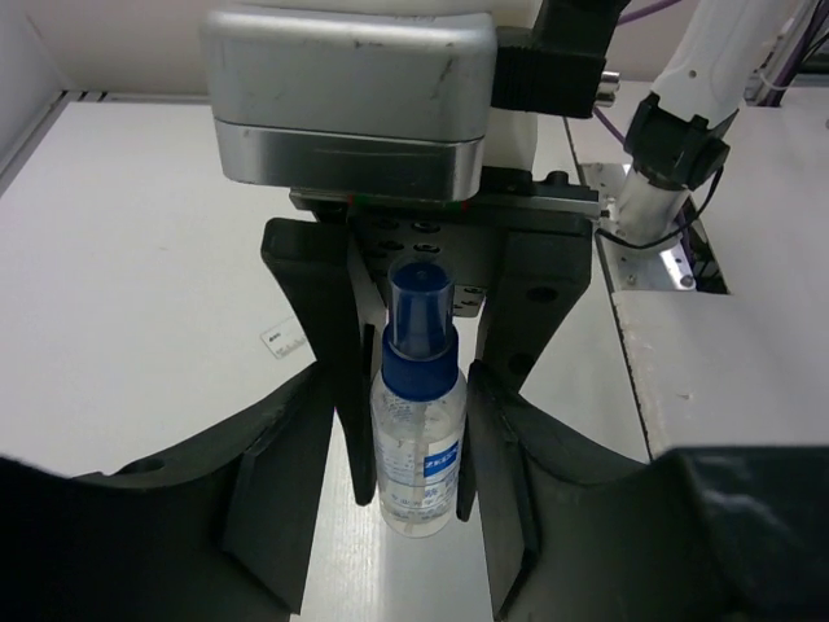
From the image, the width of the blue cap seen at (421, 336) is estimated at 20 millimetres.
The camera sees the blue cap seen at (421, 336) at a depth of 139 millimetres.
